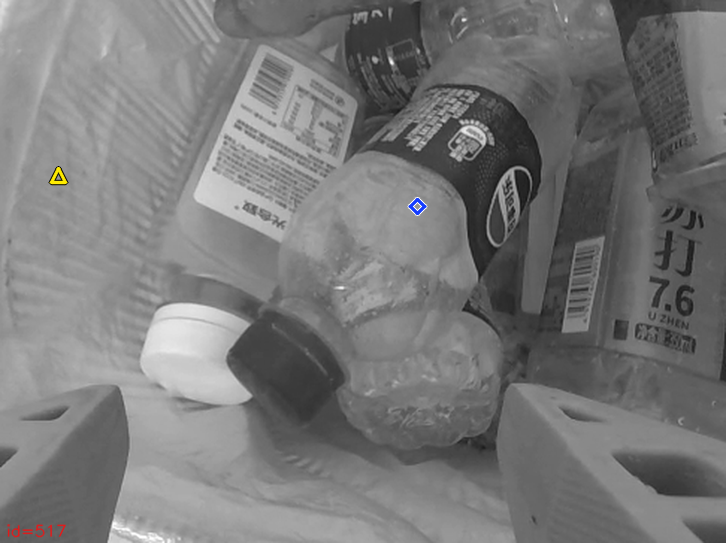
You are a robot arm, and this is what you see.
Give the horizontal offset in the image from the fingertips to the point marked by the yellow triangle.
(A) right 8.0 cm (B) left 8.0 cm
B
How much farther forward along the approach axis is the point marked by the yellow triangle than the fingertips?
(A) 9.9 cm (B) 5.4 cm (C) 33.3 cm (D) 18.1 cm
A
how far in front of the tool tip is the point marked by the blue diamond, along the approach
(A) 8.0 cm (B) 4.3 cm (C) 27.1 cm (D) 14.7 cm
A
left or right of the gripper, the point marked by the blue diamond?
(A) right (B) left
A
